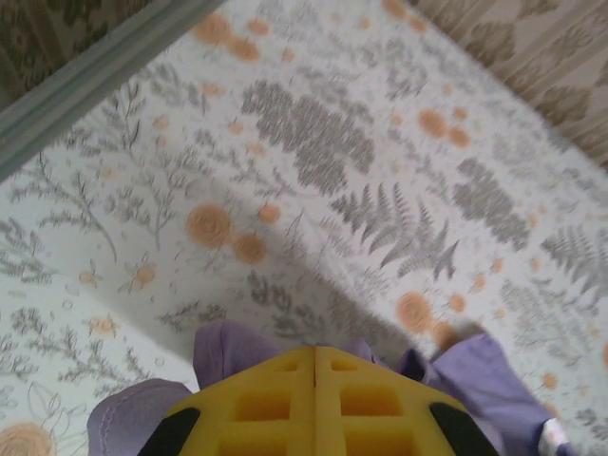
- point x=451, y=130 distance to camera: 469 mm.
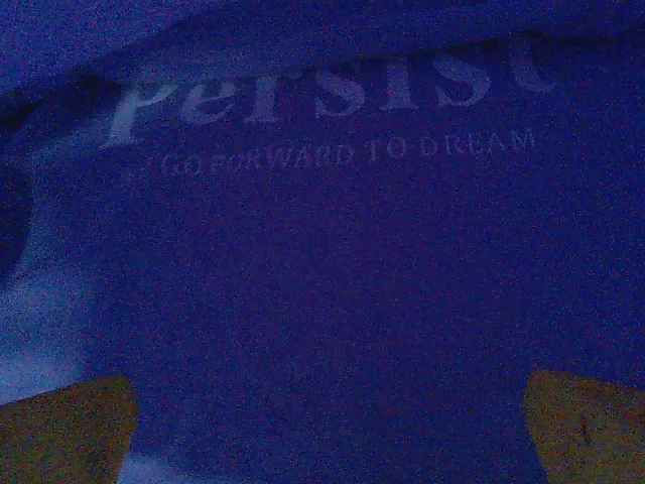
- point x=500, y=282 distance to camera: 124 mm.
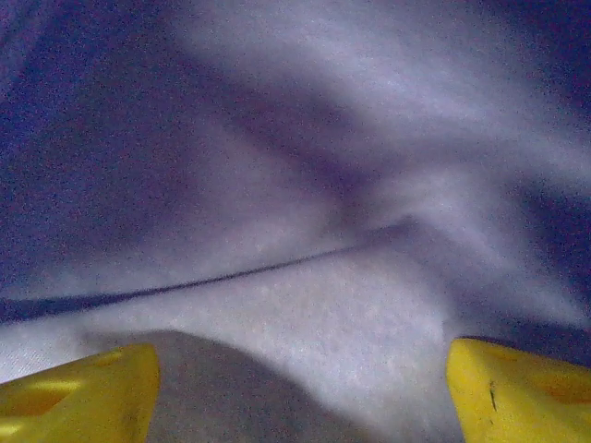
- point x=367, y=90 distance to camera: 148 mm.
